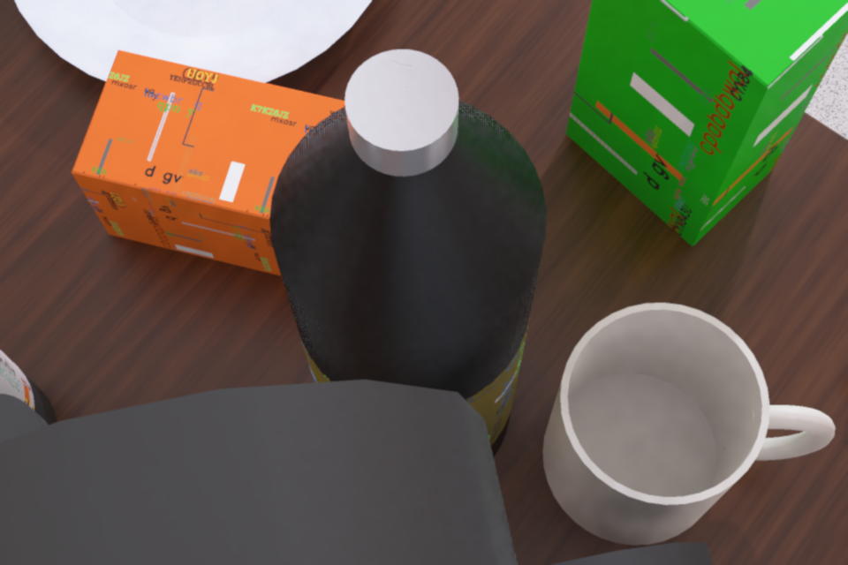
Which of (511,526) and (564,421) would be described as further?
(511,526)

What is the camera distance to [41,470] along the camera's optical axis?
0.206m

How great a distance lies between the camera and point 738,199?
0.677 metres

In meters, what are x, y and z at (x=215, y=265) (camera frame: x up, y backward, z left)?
(0.009, -0.676, 0.104)

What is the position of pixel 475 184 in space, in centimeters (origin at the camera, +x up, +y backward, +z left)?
(2.8, -39.0, -1.5)

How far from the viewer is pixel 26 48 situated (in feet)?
2.360

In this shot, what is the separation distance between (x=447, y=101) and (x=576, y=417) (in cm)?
31.3

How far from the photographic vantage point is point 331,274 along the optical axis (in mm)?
407

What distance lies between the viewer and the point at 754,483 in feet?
2.086

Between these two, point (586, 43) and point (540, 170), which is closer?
point (586, 43)

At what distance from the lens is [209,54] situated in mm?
707

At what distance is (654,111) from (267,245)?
0.188 metres

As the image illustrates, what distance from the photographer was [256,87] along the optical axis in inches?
24.61

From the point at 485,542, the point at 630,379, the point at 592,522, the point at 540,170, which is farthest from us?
the point at 540,170

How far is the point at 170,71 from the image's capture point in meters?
0.628

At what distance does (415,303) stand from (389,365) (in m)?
0.038

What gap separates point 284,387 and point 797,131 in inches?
21.21
